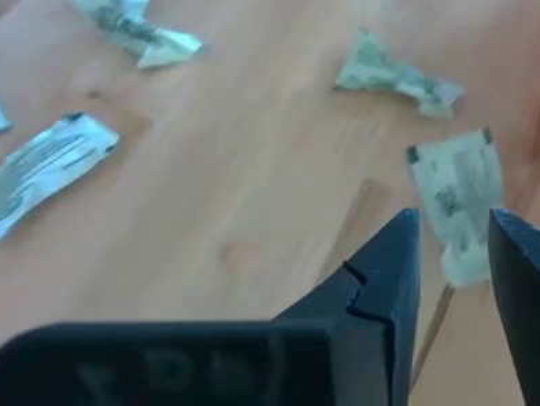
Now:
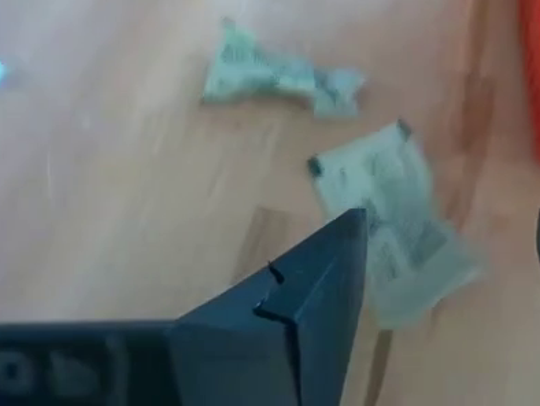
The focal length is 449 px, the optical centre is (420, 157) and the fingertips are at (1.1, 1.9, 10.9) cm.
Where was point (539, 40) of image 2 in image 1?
out of view
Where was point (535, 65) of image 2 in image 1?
out of view
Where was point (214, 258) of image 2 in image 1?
[329, 214]
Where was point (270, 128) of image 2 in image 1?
[383, 118]
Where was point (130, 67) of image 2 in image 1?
[283, 55]
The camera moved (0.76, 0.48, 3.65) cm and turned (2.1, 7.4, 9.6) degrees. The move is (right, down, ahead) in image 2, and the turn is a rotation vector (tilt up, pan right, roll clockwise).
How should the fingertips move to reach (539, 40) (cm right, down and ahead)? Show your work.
In image 1: out of view, so can't triangulate
Depth by eye ≈ 13.8 cm
Right of the camera = (x − centre x) × depth ÷ focal length = (539 − 420) × 13.8 ÷ 449 = 3.7 cm
Down from the camera = (y − centre y) × depth ÷ focal length = (40 − 157) × 13.8 ÷ 449 = -3.6 cm
From the fingertips = (right, down, depth) − fingertips = (3.7, -3.6, 13.8) − (1.1, 1.9, 10.9) = (2.6, -5.5, 2.9) cm
Between the fingers? no
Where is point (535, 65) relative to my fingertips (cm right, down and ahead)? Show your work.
In image 1: out of view, so can't triangulate
Depth by eye ≈ 14.4 cm
Right of the camera = (x − centre x) × depth ÷ focal length = (535 − 420) × 14.4 ÷ 449 = 3.7 cm
Down from the camera = (y − centre y) × depth ÷ focal length = (65 − 157) × 14.4 ÷ 449 = -3.0 cm
From the fingertips = (right, down, depth) − fingertips = (3.7, -3.0, 14.4) − (1.1, 1.9, 10.9) = (2.6, -4.9, 3.5) cm
Between the fingers? no
